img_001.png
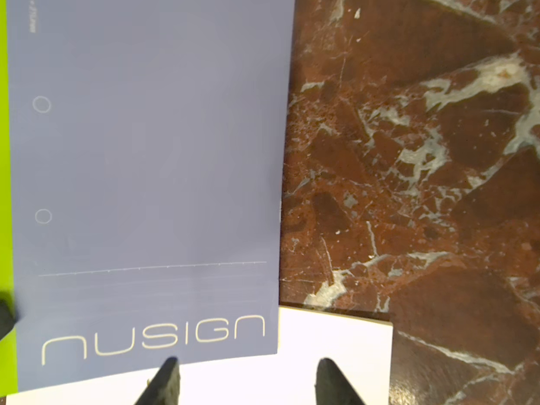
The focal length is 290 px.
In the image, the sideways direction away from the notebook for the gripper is right.
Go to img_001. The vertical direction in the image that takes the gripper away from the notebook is down.
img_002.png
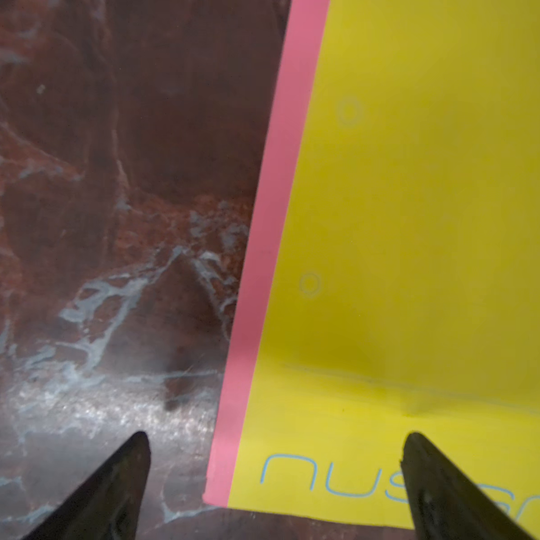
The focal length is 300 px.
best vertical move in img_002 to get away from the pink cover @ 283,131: down
